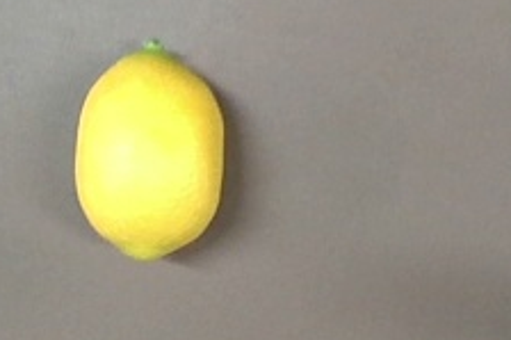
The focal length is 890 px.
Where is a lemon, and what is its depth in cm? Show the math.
Location: (151, 128)
Endpoints: (76, 150), (222, 150)
Apparent size = 222 − 76 = 146 px
True size ≈ 5.9 cm
Distance from the camera = focal length × true size / apparent size = 890 × 5.9 / 146 = 36.0 cm
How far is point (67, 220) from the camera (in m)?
0.41
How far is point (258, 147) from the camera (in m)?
0.41
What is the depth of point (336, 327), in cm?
41.0
